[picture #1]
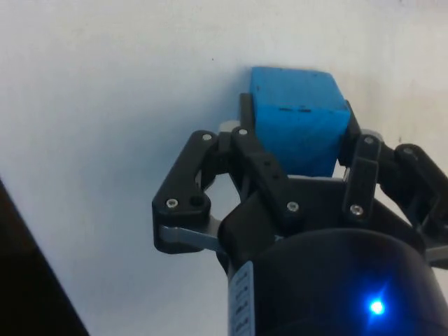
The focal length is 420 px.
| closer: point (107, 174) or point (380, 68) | point (380, 68) |
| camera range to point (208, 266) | 38cm |
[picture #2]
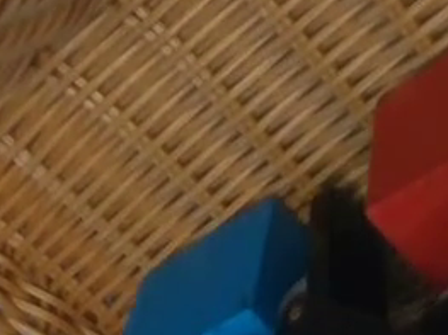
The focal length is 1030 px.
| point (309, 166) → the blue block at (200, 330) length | 6cm |
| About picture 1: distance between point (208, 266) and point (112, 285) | 9cm |
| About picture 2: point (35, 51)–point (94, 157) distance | 3cm |
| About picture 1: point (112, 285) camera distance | 39cm |
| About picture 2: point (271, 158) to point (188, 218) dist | 3cm |
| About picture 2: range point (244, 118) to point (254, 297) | 5cm |
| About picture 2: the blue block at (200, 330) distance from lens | 24cm |
